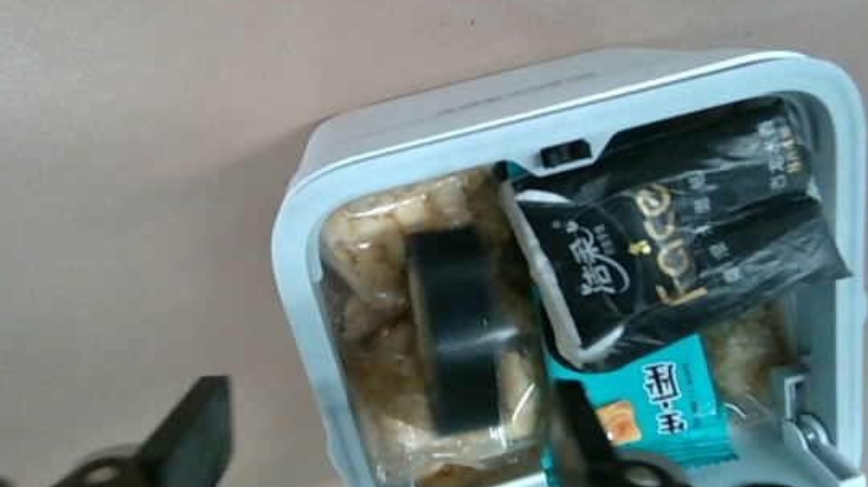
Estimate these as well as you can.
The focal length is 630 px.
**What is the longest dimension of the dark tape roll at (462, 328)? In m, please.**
0.055 m

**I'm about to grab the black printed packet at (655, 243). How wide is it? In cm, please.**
4.9 cm

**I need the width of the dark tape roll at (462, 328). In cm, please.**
2.3 cm

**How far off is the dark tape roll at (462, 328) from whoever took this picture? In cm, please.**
16.1 cm

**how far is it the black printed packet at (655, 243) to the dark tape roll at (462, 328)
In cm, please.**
5.3 cm

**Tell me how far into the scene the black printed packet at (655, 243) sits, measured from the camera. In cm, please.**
15.5 cm

